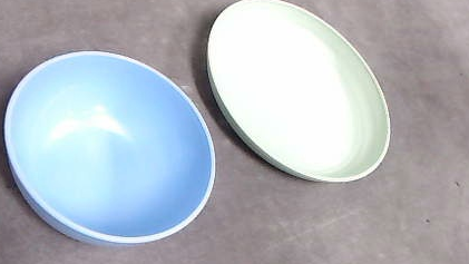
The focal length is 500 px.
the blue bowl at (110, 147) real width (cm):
14
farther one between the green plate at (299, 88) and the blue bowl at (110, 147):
green plate
